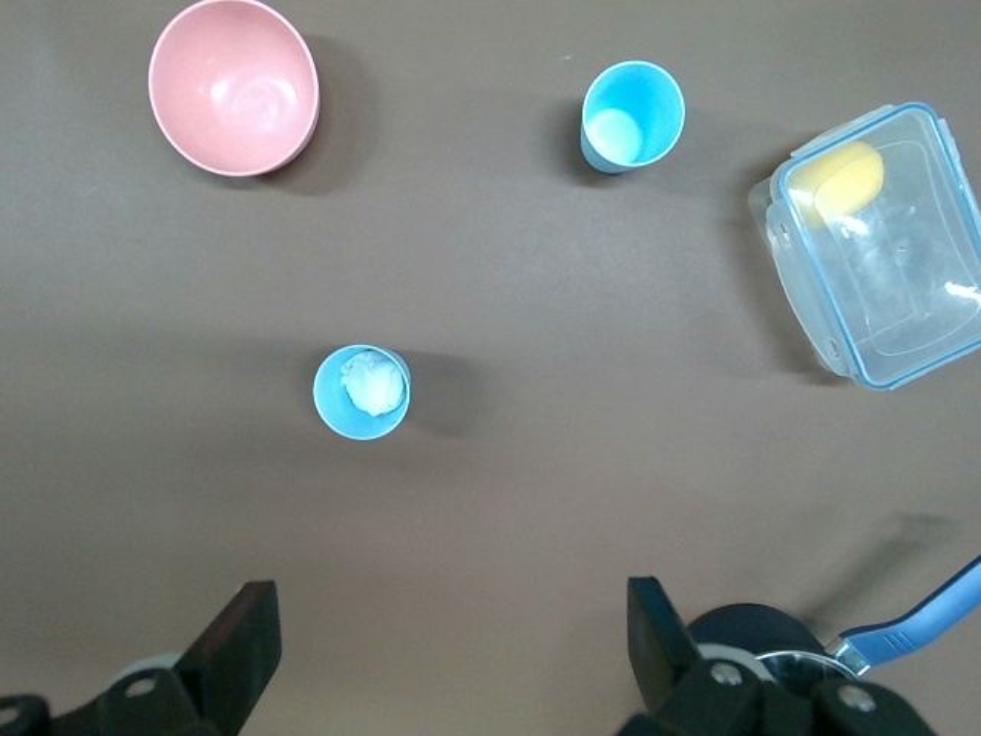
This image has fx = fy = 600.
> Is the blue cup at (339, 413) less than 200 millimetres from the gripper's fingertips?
no
